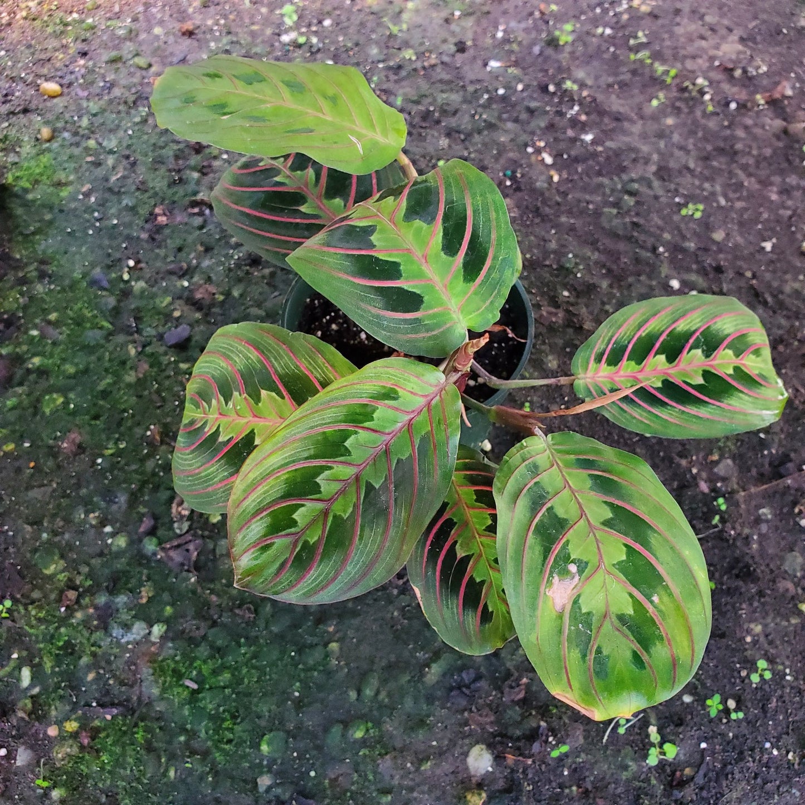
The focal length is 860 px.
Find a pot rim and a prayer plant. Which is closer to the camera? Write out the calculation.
Pot rim: pixel (494, 399), depth ~ 36.8 cm
Prayer plant: pixel (398, 419), depth ~ 28.6 cm
Comparison: 28.6 < 36.8
Answer: prayer plant
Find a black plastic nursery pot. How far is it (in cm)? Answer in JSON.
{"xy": [371, 349], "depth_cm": 39.4}
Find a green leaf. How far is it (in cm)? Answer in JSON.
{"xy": [600, 575], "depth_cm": 28.4}
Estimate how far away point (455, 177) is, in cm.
29.9
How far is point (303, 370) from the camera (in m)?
0.329
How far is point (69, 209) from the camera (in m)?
0.484
